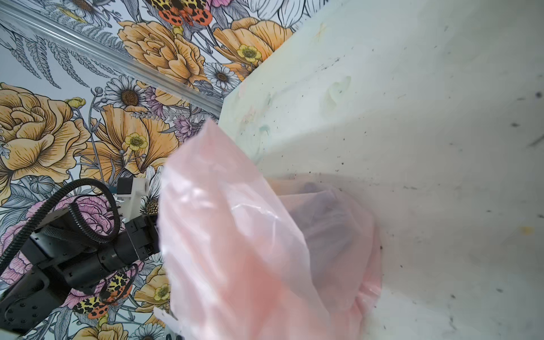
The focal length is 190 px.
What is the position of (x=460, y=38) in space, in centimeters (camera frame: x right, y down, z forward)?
(15.9, -11.0, 15.7)

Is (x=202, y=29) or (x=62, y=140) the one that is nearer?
(x=202, y=29)

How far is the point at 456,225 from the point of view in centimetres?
13.4

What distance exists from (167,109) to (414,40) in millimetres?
769

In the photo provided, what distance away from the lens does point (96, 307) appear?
0.64 m

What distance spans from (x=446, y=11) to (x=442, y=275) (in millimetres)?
210

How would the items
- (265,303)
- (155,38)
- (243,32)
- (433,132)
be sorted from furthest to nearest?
(155,38) > (243,32) > (433,132) > (265,303)

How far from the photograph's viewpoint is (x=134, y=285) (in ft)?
2.27

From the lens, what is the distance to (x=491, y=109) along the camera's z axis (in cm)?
13.3

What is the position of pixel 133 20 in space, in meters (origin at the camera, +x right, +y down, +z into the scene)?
(-0.335, -0.378, 0.482)

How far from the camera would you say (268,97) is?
0.43m

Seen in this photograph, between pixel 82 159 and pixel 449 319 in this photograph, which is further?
pixel 82 159

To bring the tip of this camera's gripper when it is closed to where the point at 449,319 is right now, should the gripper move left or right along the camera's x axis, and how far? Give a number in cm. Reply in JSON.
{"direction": "right", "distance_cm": 12.3}

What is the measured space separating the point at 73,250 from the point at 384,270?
41.7cm

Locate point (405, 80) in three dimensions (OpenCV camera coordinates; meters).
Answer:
(0.136, -0.092, 0.186)

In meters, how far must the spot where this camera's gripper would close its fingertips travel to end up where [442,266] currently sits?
0.13

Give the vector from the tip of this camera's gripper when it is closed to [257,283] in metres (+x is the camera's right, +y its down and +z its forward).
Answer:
(-0.005, 0.017, 0.039)

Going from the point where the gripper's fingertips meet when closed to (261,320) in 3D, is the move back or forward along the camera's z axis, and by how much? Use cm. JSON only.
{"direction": "back", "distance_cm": 2.8}

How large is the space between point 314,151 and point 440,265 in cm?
17.3

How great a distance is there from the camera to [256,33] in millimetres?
430

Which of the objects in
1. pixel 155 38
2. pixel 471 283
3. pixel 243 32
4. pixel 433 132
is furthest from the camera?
pixel 155 38

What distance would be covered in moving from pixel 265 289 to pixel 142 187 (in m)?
0.37

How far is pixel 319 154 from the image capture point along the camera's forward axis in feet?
0.85

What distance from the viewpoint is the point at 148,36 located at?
524 millimetres

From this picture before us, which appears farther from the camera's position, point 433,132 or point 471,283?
point 433,132

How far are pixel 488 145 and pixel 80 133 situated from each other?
2.925 ft

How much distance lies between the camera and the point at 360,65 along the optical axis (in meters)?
0.24
